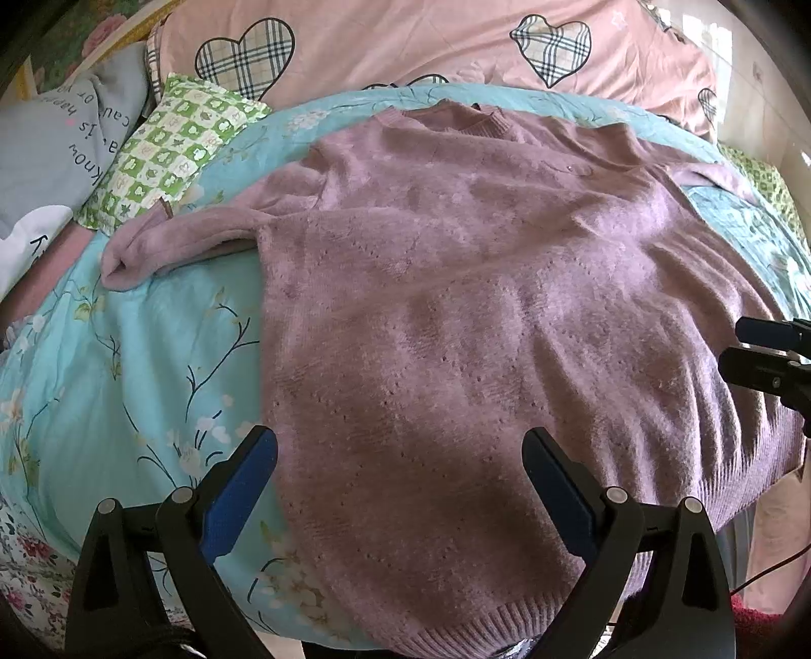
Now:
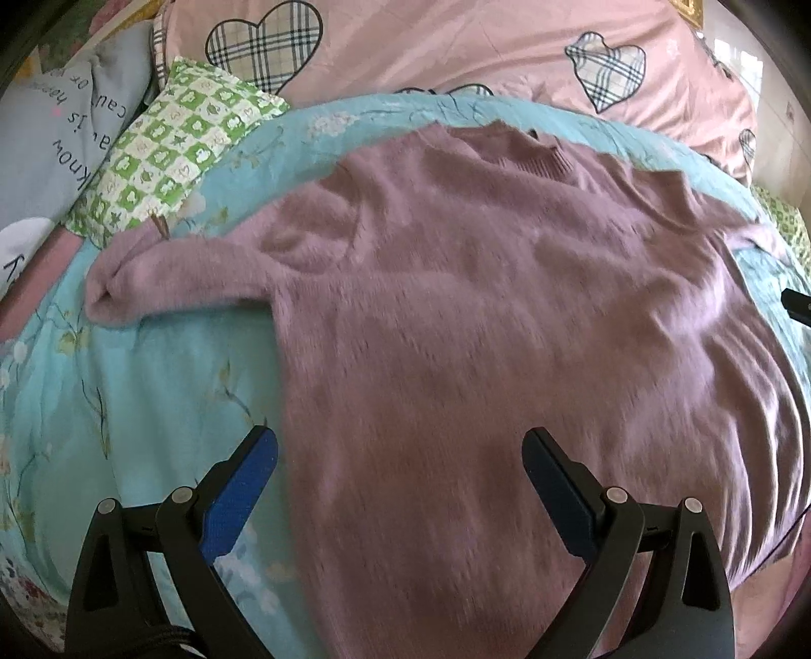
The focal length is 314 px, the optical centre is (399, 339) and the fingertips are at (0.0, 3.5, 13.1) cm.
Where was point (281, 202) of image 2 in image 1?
[266, 178]
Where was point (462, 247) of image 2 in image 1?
[408, 190]
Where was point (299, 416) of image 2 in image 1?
[275, 306]
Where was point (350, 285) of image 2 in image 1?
[315, 216]
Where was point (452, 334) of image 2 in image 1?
[392, 239]
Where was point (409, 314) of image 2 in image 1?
[358, 228]
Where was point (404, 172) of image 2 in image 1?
[365, 146]
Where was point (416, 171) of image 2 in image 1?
[375, 145]
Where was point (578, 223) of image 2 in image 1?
[512, 166]
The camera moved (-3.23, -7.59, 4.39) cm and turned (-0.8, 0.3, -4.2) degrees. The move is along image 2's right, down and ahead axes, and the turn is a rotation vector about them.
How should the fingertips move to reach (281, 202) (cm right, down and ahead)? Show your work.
Match in image 1: (266, 178)
Lens distortion: too large to triangulate
Estimated depth ≈ 28.3 cm
Right of the camera ≈ -12.1 cm
Down from the camera ≈ -14.1 cm
Offset = (right, down, depth) − fingertips = (-12.1, -14.1, 28.3) − (0.0, 3.5, 13.1) = (-12.1, -17.6, 15.2) cm
Is that point where the fingertips would close? no
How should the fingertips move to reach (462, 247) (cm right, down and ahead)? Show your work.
Match in image 1: (408, 190)
Lens distortion: too large to triangulate
Estimated depth ≈ 23.9 cm
Right of the camera ≈ 5.0 cm
Down from the camera ≈ -7.4 cm
Offset = (right, down, depth) − fingertips = (5.0, -7.4, 23.9) − (0.0, 3.5, 13.1) = (5.0, -10.9, 10.8) cm
Is that point where the fingertips would close? no
